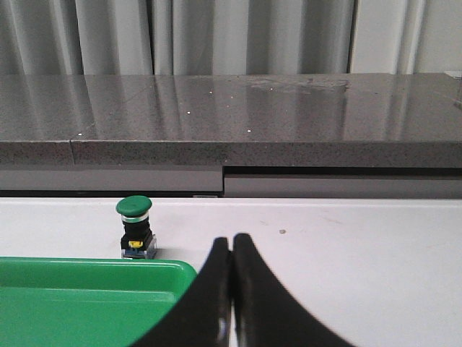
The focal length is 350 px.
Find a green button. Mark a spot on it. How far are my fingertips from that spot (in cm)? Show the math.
Where the fingertips would meet: pixel (238, 262), depth ≈ 11.7 cm
Green button: pixel (135, 205), depth ≈ 39.1 cm
Ahead = object depth - fingertip depth = 39.1 - 11.7 = 27.4 cm
Right of the fingertips ≈ -10.6 cm
Down from the fingertips ≈ 1.3 cm
Distance = √(ahead² + right² + down²) = √(27.4² + (-10.6)² + 1.3²) = 29.4 cm
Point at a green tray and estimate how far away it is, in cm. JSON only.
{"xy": [58, 301], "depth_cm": 36.3}
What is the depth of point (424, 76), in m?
0.96
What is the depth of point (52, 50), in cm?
99.6
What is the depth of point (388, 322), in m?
0.34
